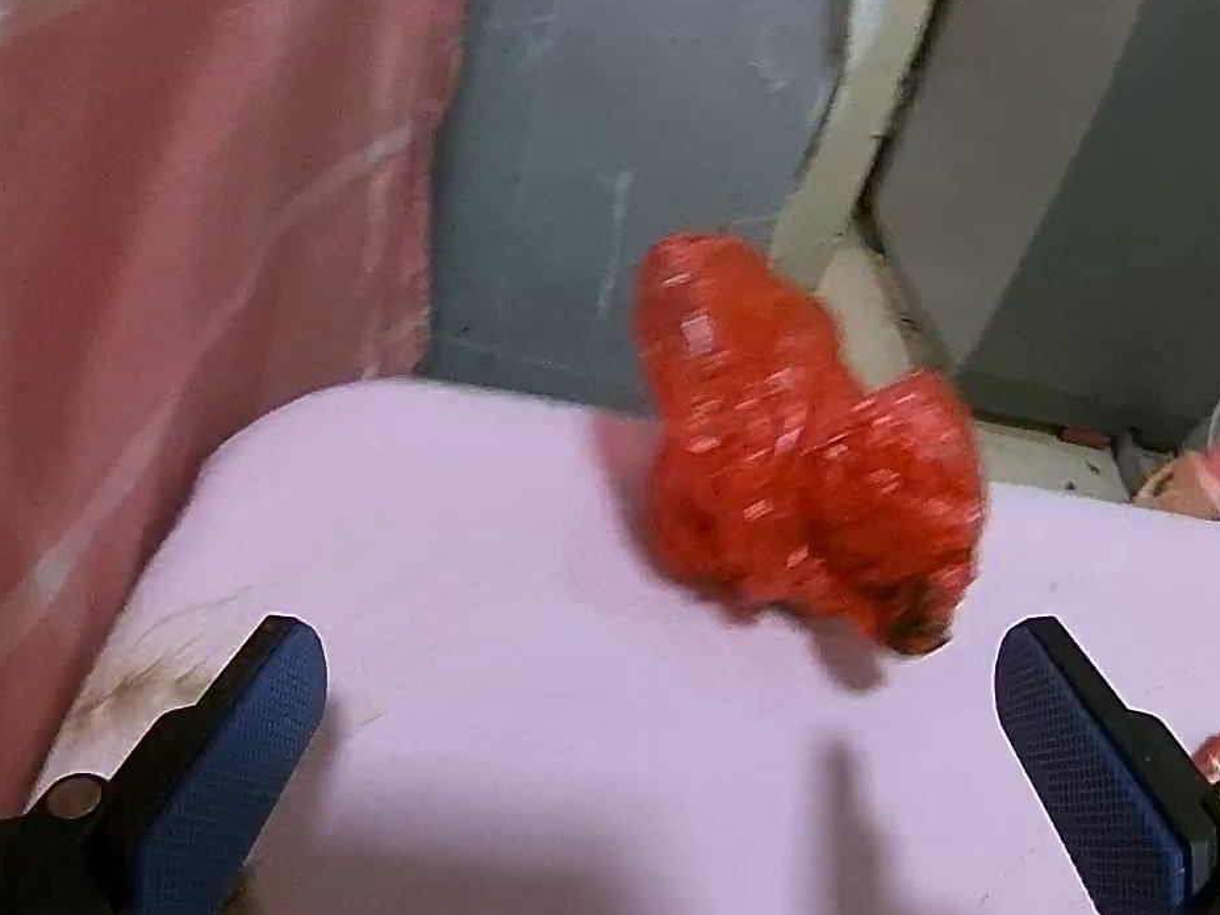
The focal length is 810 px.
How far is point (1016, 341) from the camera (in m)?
0.976
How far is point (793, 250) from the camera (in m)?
0.508
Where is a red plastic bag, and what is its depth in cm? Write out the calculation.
Pixel: (805, 492)
Edges: (652, 398), (982, 490)
Apparent size = sqrt((982 - 652)^2 + (490 - 398)^2) = 343 px
Actual size: about 7.2 cm
Depth = focal length * actual size / apparent size = 810 * 7.2 / 343 = 17.0 cm
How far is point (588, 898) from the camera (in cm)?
12.5
